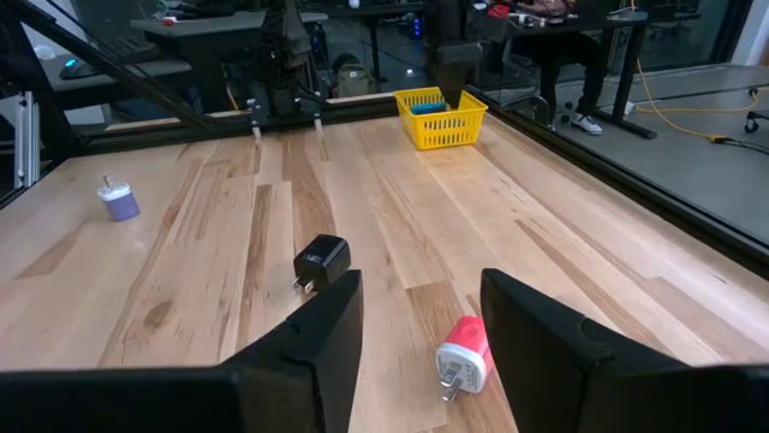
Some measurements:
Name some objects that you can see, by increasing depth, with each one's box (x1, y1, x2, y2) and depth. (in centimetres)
1. black power adapter: [293, 235, 351, 292]; 31.3 cm
2. purple and white charger: [97, 174, 139, 221]; 45.0 cm
3. backpack: [333, 53, 375, 97]; 372.7 cm

